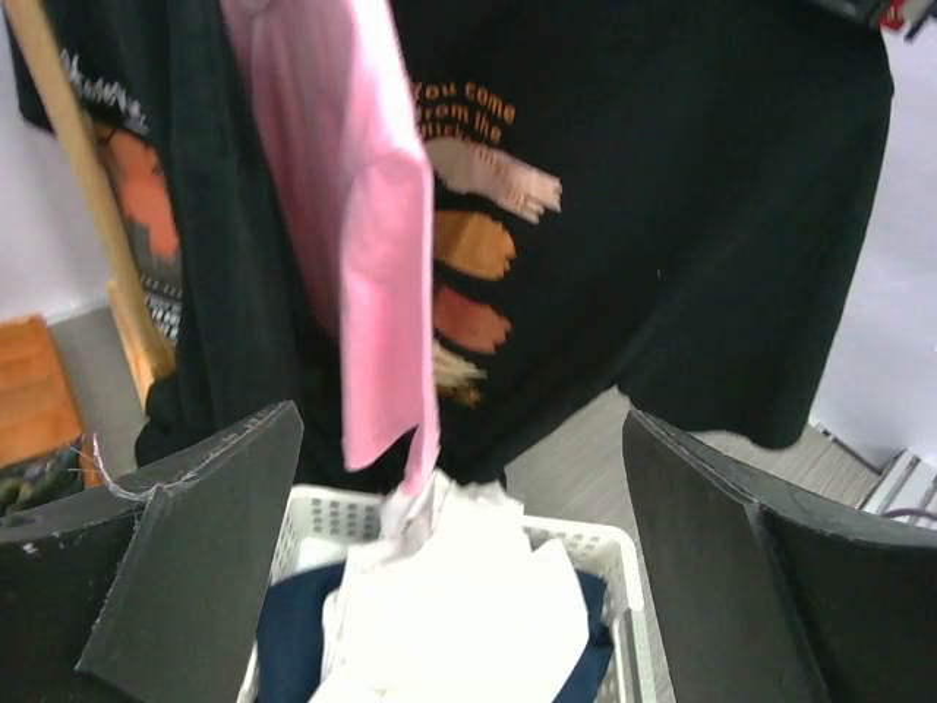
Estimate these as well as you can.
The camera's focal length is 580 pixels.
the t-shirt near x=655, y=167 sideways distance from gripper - Right by 9.4 cm
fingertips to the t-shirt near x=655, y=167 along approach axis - 17.1 cm
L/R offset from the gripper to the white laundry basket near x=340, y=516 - Left by 10.7 cm
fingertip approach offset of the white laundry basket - 12.0 cm
